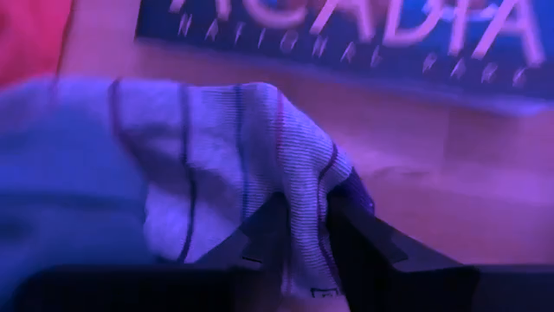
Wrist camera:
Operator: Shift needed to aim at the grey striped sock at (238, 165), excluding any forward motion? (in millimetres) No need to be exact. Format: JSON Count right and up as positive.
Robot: {"right_mm": -26, "up_mm": 17}
